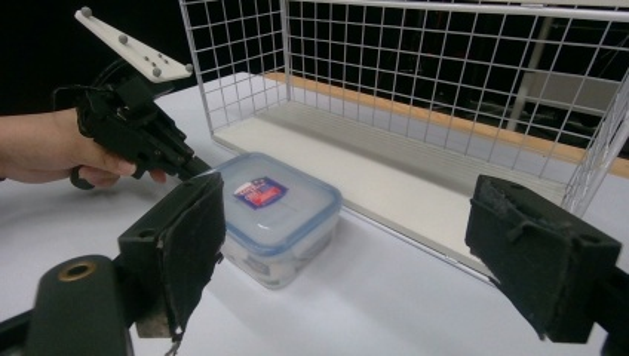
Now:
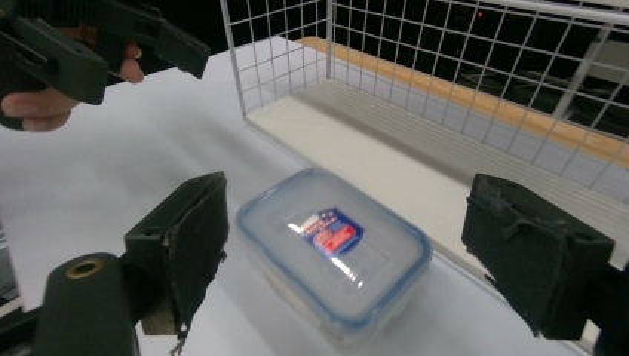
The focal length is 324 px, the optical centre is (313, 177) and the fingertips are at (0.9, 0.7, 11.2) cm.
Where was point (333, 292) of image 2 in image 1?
[258, 230]
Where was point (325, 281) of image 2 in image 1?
[252, 223]
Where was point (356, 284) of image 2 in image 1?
[277, 224]
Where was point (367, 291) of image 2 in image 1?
[285, 228]
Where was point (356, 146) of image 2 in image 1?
[313, 150]
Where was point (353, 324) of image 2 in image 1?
[274, 248]
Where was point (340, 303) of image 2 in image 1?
[263, 236]
